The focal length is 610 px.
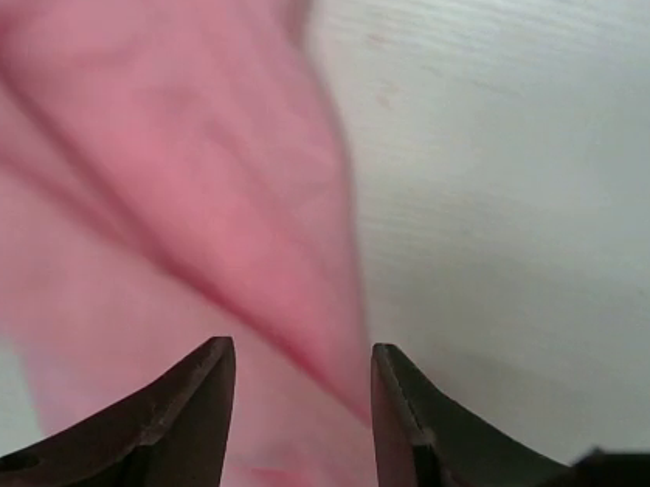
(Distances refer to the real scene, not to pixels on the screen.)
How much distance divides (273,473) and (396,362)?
0.475 ft

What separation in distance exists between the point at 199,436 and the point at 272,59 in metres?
0.159

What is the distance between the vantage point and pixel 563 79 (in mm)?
216

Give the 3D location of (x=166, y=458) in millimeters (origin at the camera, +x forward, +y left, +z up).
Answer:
(96, 26, -35)

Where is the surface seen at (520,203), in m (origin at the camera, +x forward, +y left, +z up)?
(0.225, -0.072, 0.014)

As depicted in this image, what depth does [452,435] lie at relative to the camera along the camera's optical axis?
0.290ft

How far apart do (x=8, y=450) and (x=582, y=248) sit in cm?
29.6

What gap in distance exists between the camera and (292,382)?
0.244 meters

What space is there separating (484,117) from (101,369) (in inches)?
7.64

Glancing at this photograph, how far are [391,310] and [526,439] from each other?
0.075 meters

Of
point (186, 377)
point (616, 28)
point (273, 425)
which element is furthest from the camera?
point (273, 425)

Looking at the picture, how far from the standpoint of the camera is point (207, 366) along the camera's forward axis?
5.10 inches

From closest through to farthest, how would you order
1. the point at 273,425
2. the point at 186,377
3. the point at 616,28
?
the point at 186,377 → the point at 616,28 → the point at 273,425

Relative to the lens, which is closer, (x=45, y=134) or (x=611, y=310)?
(x=611, y=310)

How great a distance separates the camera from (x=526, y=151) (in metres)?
0.222

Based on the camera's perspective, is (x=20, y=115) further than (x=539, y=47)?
Yes

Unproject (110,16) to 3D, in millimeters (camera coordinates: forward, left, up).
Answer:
(248, 85, 90)

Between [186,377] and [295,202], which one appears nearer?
[186,377]

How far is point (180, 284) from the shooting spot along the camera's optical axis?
0.252 metres

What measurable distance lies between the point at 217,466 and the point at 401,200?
126 millimetres

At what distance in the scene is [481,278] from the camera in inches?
9.18

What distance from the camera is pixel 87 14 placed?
250 millimetres

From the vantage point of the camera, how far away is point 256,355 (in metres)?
0.244
